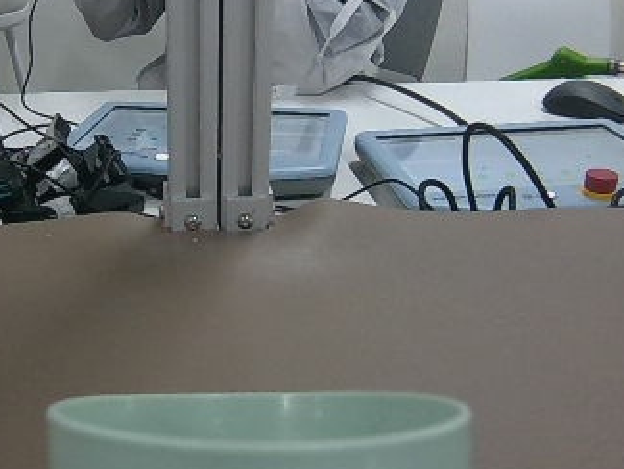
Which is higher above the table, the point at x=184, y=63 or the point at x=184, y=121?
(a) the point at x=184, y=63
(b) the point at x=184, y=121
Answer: (a)
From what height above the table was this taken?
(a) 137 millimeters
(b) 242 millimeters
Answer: (b)
